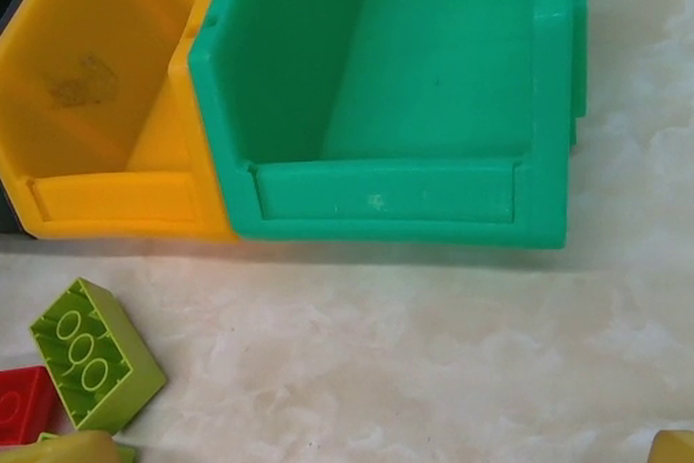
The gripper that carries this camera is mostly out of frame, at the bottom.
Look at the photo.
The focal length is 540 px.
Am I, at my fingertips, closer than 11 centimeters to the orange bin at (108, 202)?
No.

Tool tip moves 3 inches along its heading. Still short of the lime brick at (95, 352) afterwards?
Yes.

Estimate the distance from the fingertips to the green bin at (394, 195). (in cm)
It measures 10.0 centimeters.

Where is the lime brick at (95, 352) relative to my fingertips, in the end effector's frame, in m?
It's 0.118 meters to the left, 0.060 meters down and 0.113 meters forward.

